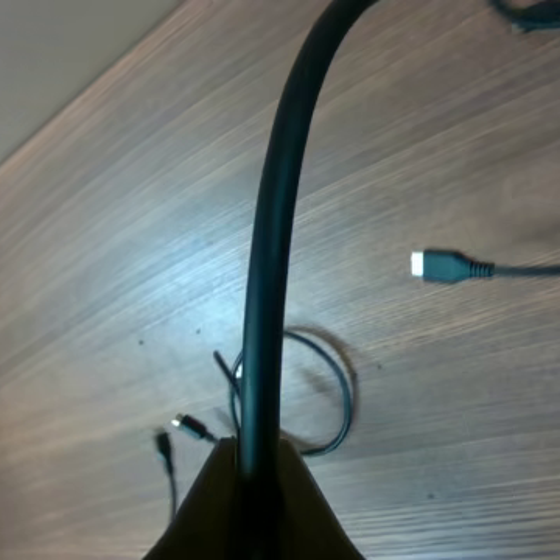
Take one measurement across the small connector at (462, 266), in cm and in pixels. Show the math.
Physical size ≈ 6.1 cm
Opposite edges: (411, 266), (493, 266)
Size in pixels = 493 - 411 = 82 px
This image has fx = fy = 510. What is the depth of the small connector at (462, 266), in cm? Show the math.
Distance = focal length · physical size / size in pixels = 510 · 6.1 / 82 = 37.9 cm
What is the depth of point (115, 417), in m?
0.60
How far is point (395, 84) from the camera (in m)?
0.40
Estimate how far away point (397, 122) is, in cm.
40.5
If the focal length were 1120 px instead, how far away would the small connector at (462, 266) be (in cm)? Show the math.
Distance = focal length · physical size / size in pixels = 1120 · 6.1 / 82 = 83.3 cm
